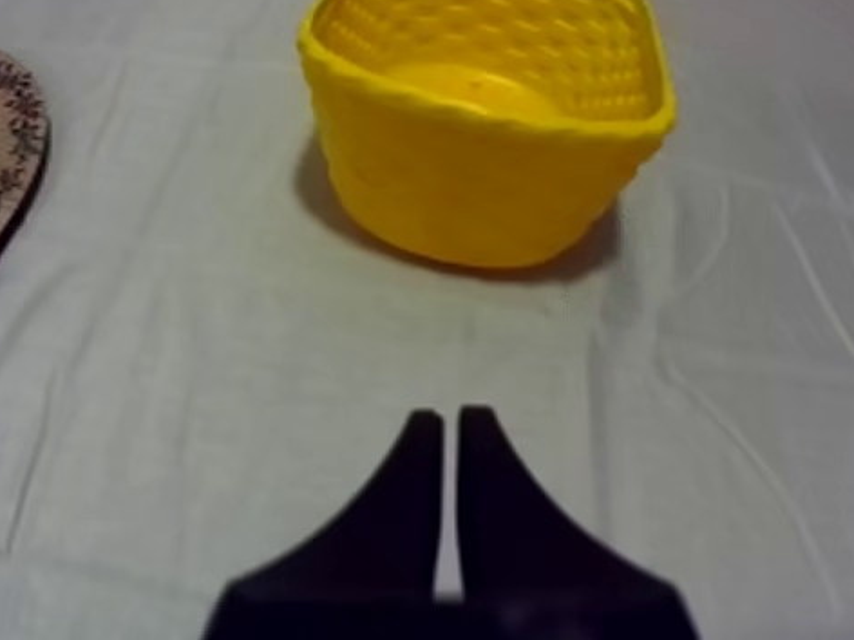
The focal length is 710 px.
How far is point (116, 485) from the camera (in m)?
0.243
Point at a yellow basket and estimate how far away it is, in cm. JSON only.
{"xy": [485, 65], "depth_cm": 47.6}
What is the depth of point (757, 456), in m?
0.325
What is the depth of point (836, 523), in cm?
30.9
